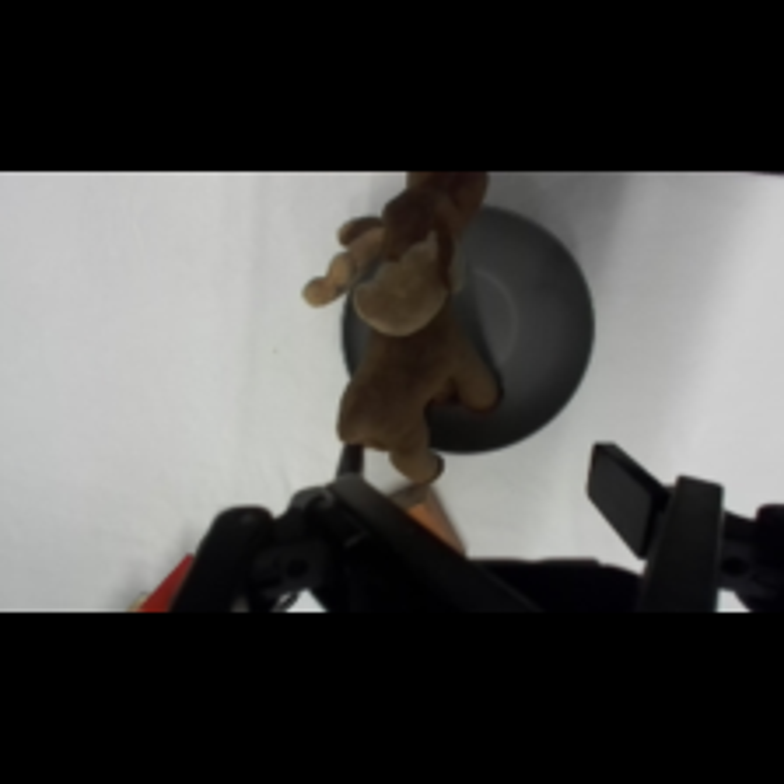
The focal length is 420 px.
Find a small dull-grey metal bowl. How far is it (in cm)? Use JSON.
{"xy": [523, 299], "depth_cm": 33.1}
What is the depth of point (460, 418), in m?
0.33
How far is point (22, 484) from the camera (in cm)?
41.7
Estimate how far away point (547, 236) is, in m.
0.29
